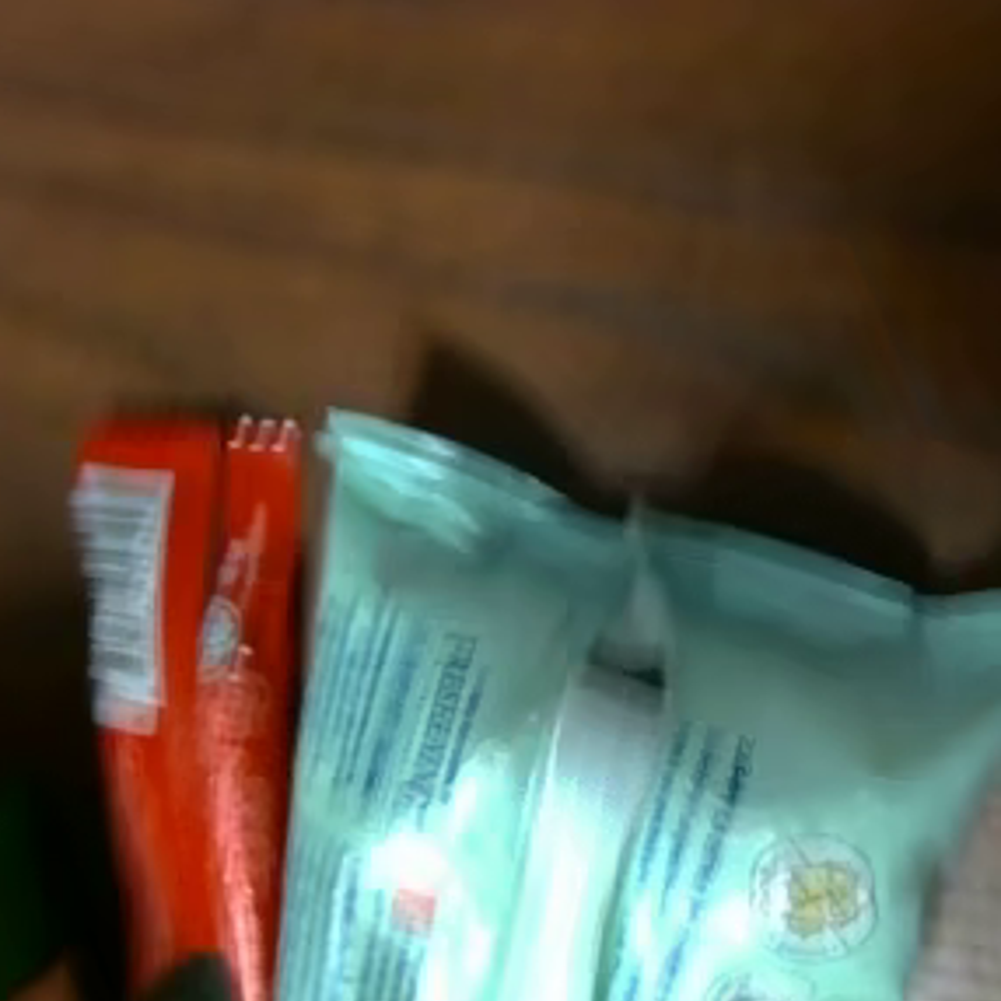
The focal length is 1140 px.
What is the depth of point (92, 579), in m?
0.159
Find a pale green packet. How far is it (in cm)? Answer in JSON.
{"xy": [596, 995], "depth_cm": 12.8}
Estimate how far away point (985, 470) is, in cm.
12.3
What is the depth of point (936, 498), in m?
0.125
